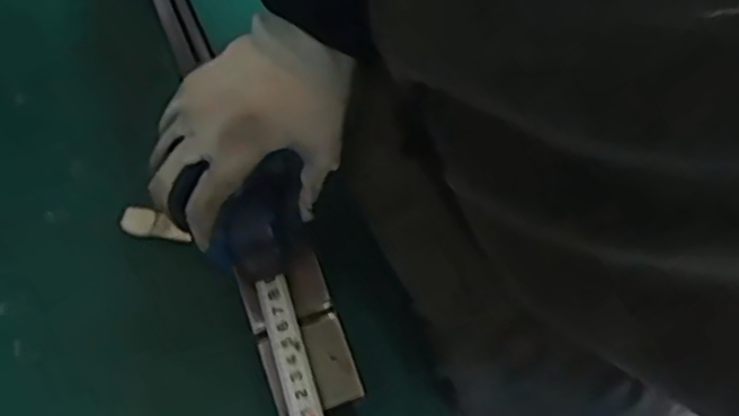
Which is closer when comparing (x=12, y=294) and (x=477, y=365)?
(x=477, y=365)

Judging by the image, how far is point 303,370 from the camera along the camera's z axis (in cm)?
43.5

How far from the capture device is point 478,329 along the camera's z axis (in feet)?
1.27

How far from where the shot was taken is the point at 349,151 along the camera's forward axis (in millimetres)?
427

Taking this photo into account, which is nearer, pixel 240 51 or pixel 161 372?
pixel 240 51

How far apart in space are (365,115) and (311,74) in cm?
3.6

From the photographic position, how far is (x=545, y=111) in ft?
0.72

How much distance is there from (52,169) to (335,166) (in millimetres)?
247

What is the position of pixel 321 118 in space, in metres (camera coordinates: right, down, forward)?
(-0.025, -0.046, 0.401)

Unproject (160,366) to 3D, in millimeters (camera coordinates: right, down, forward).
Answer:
(-139, 105, 519)

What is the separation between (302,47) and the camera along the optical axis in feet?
1.31

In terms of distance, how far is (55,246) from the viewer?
0.54 meters

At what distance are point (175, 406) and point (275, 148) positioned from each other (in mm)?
217

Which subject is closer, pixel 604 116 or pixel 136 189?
pixel 604 116

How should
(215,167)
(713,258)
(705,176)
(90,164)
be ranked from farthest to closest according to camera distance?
(90,164)
(215,167)
(713,258)
(705,176)

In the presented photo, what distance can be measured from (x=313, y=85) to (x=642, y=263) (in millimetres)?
213

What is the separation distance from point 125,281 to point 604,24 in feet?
1.41

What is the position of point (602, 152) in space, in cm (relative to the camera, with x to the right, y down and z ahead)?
(6.4, -1.5, 21.2)

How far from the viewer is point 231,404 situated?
52.2cm

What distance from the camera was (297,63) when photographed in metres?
0.40

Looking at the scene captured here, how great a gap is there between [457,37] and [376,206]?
189 mm

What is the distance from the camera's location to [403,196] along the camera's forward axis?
0.39 m

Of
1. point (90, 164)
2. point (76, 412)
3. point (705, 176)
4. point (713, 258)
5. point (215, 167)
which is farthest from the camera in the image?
point (90, 164)
